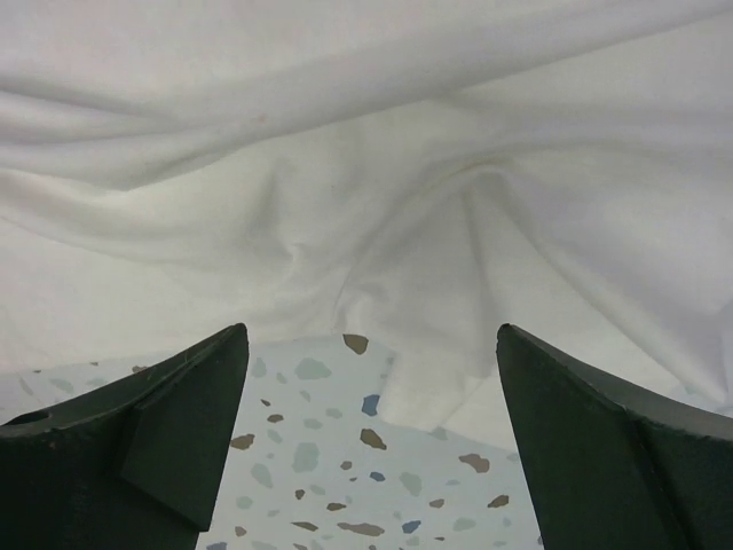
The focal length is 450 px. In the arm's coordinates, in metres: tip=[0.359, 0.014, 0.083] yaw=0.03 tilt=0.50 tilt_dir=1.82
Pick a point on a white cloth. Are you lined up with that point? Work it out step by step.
White cloth: at (410, 174)
Where the gripper would land: (391, 262)
Gap right in the image ~ 0.008 m
Gap up in the image ~ 0.042 m
Image right, in the arm's axes = (cos(yaw), sin(yaw)) = (cos(0.03), sin(0.03)) = (1.000, 0.030)
Image up, in the arm's axes = (-sin(yaw), cos(yaw)) = (-0.030, 1.000)
Move = gap right * image right + gap up * image up = 0.008 * (1.000, 0.030) + 0.042 * (-0.030, 1.000) = (0.007, 0.042) m
New position = tip + move = (0.359, 0.014) + (0.007, 0.042) = (0.366, 0.056) m
Distance to move = sqrt(0.007**2 + 0.042**2) = 0.043 m
Lined up (within 0.02 m)? 0.043 >= 0.02, so no
